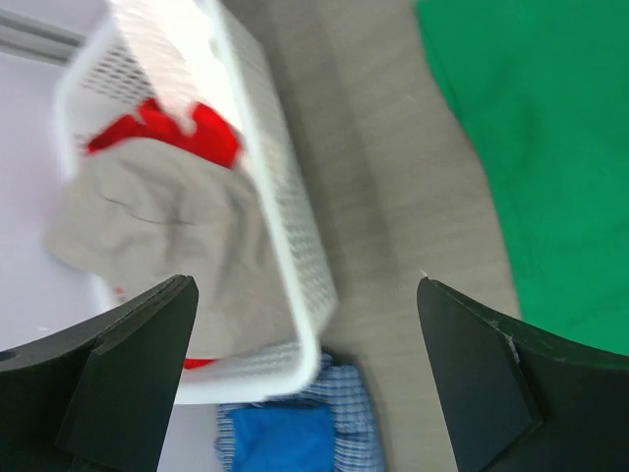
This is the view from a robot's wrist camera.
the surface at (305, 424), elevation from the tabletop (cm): 6.4
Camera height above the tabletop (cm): 31.7
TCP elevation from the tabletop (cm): 19.5
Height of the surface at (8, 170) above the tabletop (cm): 15.4
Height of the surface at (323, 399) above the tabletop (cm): 4.5
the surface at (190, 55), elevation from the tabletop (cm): 10.8
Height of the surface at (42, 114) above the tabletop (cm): 11.0
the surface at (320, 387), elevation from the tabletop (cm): 4.4
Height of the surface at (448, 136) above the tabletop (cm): 0.0
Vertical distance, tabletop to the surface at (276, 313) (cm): 5.4
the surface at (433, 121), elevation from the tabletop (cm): 0.0
